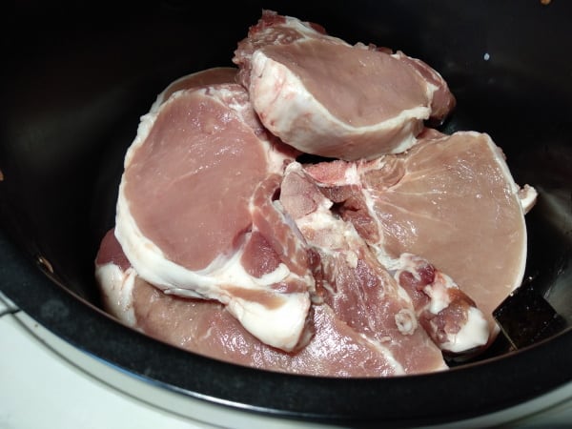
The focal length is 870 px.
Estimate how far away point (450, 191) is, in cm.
45.0
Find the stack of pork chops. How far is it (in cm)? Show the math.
Pixel: (320, 220)
Edge pixels: (122, 194), (522, 235)
Span in the image = √((522 - 122)² + (235 - 194)²) = 402 px
Real span ≈ 19.9 cm
Distance = focal length · real span / span in the image = 870 · 19.9 / 402 = 43.1 cm
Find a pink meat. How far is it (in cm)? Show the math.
Pixel: (230, 334)
Edge pixels: (101, 288), (441, 368)
Span in the image = √((441 - 101)² + (368 - 288)²) = 349 px
Real span ≈ 16.6 cm
Distance = focal length · real span / span in the image = 870 · 16.6 / 349 = 41.4 cm
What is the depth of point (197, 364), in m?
0.316
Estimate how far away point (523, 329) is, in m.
0.403
